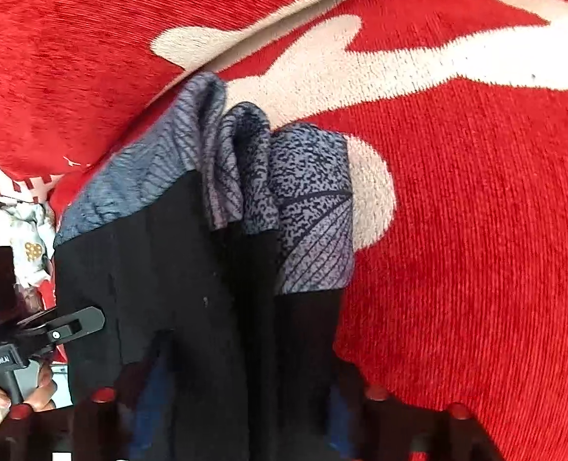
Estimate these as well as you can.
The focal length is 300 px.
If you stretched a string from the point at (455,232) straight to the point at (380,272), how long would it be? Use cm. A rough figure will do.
3 centimeters
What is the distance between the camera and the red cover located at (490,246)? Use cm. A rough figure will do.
9 centimeters
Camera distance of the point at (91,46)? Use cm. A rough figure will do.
12 centimeters
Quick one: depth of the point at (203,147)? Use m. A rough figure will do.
0.10 meters
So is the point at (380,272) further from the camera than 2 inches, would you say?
yep
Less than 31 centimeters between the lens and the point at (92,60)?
yep
